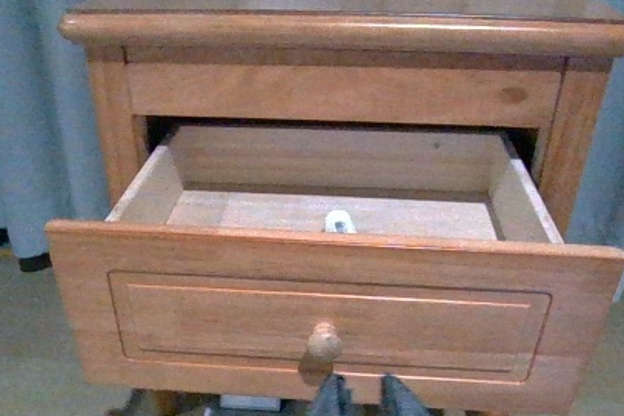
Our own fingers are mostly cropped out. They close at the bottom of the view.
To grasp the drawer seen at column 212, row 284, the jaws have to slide left.
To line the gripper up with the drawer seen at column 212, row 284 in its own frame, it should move 0.069 m left and 0.147 m down.
